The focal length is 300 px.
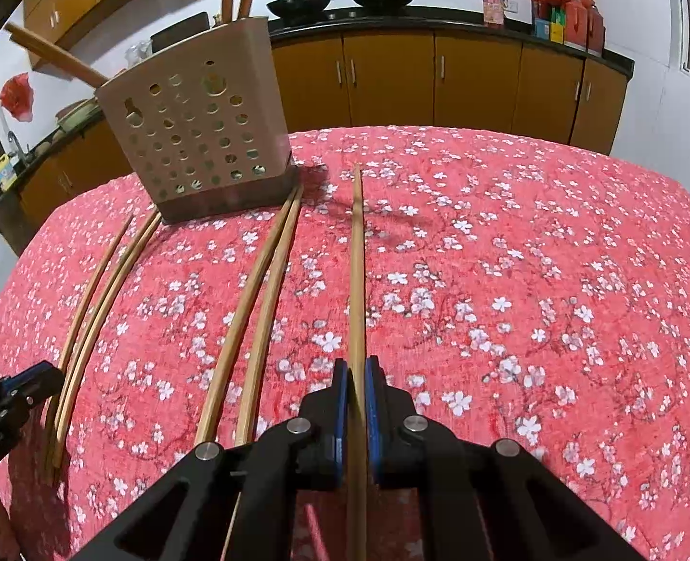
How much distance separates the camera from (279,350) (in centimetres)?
13.9

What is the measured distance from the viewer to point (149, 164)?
7.24 inches

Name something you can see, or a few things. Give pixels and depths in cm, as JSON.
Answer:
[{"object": "beige perforated utensil holder", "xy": [199, 129], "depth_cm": 16.8}]

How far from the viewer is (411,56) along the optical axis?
944mm

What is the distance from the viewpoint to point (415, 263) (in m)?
0.166

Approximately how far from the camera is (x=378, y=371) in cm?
10.2

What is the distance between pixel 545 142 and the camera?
27.6 cm

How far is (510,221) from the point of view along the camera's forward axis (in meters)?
0.183

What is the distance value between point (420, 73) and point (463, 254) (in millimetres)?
1223

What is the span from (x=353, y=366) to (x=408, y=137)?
9.79 inches

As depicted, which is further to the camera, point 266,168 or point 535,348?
point 266,168

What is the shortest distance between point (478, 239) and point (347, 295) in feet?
0.301

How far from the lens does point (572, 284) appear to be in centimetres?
14.2

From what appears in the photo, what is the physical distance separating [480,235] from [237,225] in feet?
0.563

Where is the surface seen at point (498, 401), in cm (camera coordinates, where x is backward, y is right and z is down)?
(-10.9, 6.6, 5.2)

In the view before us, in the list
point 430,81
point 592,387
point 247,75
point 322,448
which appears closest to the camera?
point 322,448

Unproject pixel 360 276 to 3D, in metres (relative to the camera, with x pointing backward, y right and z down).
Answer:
(-0.161, 0.008, -0.002)

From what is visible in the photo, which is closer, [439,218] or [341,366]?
[341,366]
